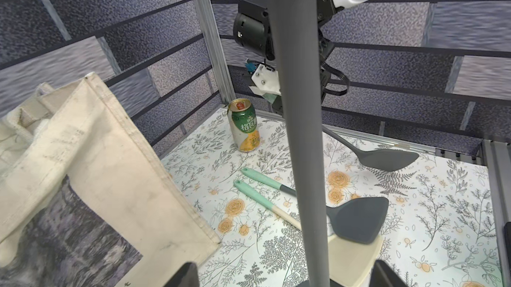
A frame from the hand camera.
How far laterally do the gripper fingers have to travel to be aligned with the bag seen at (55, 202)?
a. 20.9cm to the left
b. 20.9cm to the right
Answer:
a
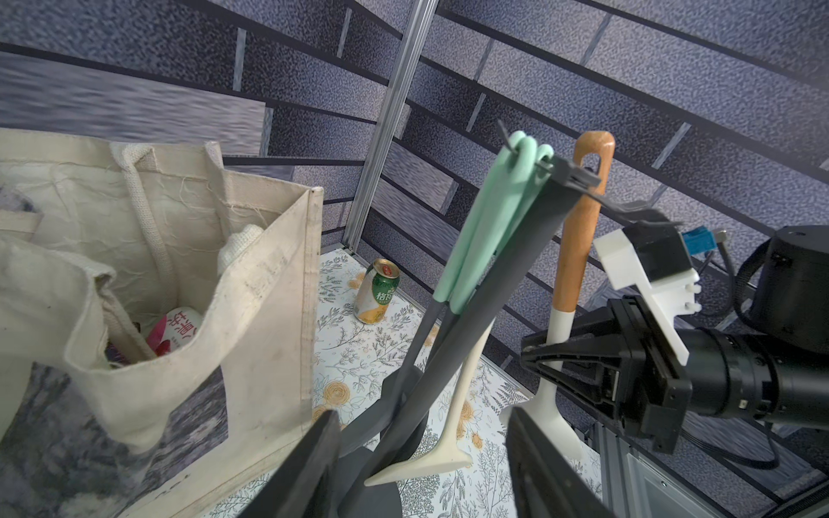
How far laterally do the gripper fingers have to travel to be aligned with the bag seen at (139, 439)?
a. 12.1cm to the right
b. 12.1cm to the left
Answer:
b
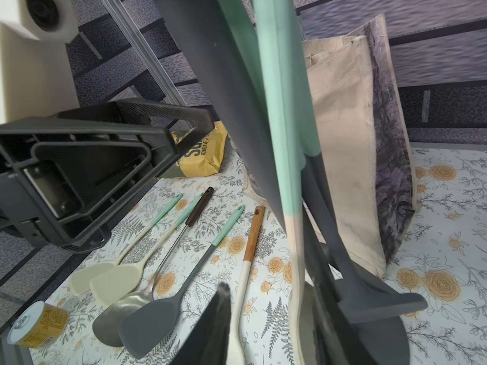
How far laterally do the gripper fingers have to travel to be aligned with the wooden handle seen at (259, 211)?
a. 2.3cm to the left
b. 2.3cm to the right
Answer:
a
